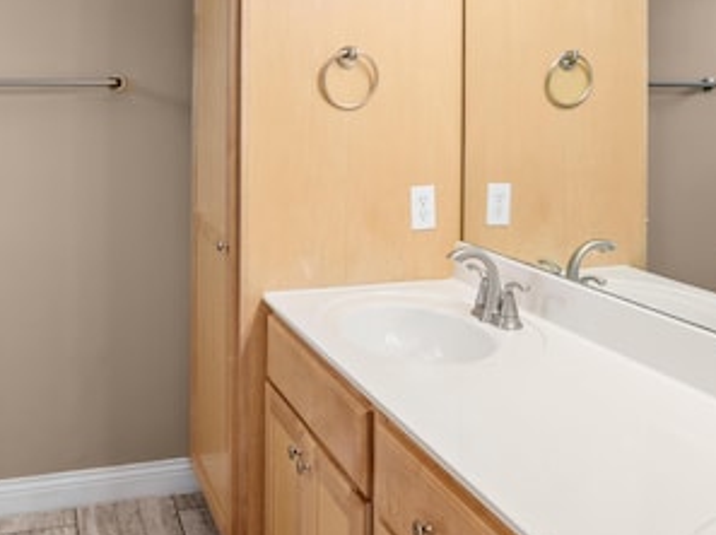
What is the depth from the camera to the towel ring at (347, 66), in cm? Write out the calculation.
Opposite edges: (347, 45), (347, 112)
Actual span across the view ~ 17.4 cm
Span in the image = 112 - 45 = 67 px
Focal length ~ 840 px
Depth = focal length * actual span / span in the image = 840 * 17.4 / 67 = 218.1 cm
